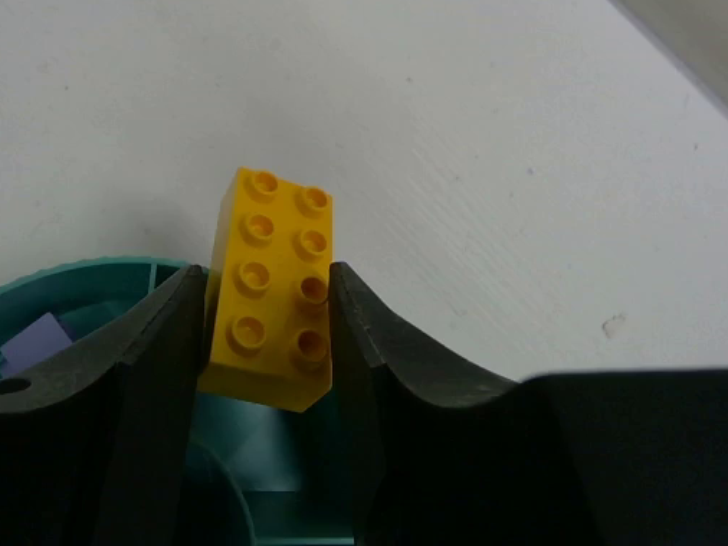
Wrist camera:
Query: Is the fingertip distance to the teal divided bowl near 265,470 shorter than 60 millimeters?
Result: No.
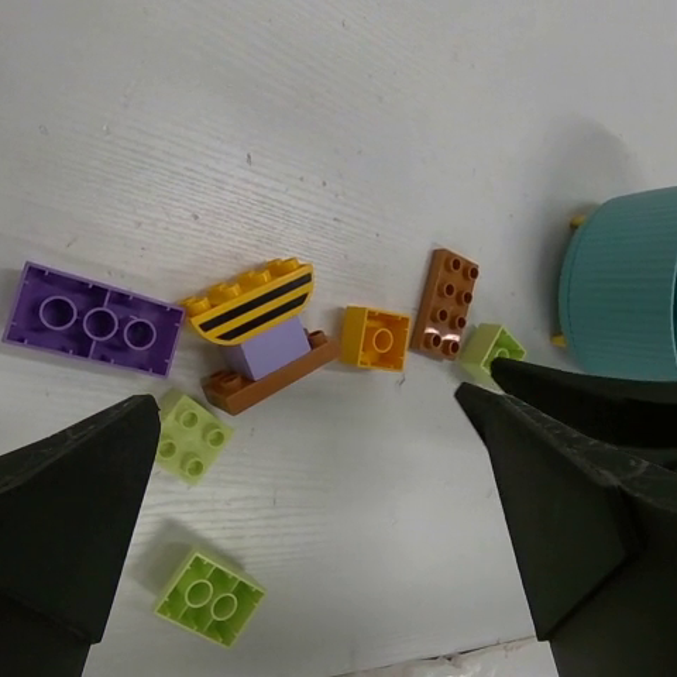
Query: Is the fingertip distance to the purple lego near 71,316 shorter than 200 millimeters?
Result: Yes.
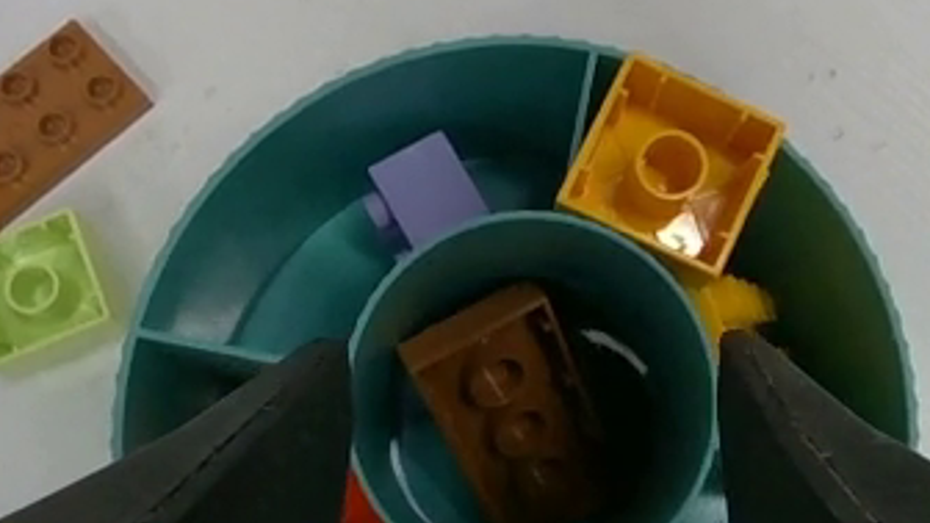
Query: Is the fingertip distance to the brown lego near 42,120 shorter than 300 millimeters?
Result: Yes.
